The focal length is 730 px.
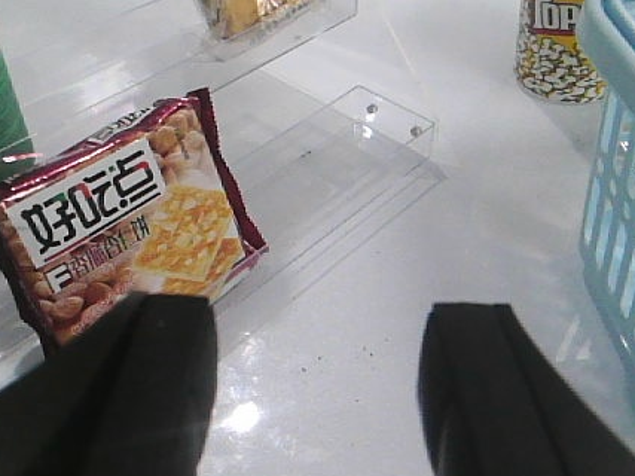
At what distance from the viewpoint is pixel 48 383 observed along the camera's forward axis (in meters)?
0.087

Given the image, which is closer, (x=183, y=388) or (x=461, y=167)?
(x=183, y=388)

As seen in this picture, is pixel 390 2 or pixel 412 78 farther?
pixel 390 2

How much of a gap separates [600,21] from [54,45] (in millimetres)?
523

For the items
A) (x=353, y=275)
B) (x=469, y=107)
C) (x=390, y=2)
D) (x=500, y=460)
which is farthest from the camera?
(x=390, y=2)

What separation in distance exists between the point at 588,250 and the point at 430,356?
37.8 cm

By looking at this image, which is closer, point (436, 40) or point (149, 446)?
point (149, 446)

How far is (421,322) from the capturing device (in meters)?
0.445

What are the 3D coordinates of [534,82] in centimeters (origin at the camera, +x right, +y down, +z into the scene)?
(18.1, -13.0, 60.0)

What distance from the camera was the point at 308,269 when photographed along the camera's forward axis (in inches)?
18.81

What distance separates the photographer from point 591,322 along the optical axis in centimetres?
44.1

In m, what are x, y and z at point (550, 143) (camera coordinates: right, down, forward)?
(0.181, -0.073, 0.561)

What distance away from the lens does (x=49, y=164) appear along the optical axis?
37.8 centimetres

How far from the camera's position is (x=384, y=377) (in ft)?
1.378

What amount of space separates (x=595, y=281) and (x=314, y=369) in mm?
177

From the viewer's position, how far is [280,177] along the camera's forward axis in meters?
0.545

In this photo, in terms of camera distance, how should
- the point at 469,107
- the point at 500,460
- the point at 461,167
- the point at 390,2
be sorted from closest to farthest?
1. the point at 500,460
2. the point at 461,167
3. the point at 469,107
4. the point at 390,2

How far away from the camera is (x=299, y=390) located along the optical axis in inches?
16.38

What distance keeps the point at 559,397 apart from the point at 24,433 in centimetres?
6.0

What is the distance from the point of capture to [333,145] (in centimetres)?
57.0

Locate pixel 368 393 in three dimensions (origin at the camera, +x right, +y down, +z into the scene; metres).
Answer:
(0.028, 0.086, 0.413)

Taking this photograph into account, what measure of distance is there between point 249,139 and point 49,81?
0.202 m

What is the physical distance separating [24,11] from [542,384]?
2.513 feet
